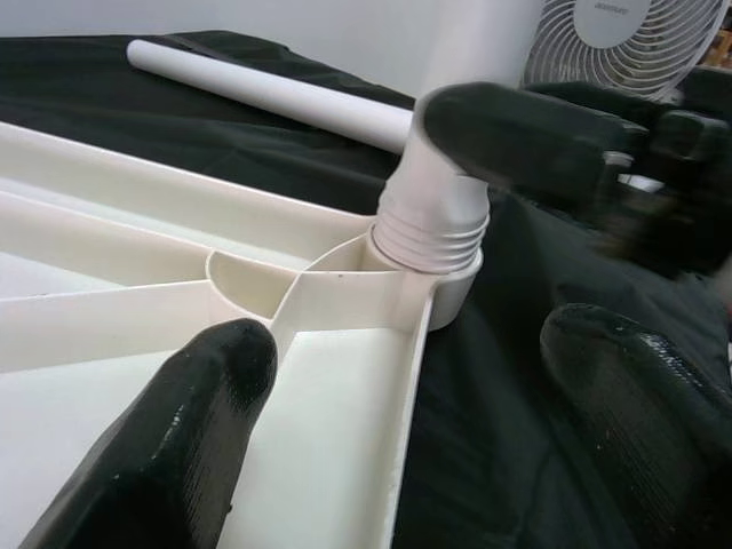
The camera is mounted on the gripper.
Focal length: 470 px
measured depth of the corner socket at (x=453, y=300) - 9 inches
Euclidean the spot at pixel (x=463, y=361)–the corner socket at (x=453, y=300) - 1 inch
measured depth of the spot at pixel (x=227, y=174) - 12 inches
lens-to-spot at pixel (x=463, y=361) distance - 9 inches
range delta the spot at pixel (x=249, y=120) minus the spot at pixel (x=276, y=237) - 5 inches
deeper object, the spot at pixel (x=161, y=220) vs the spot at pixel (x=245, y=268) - the spot at pixel (x=161, y=220)
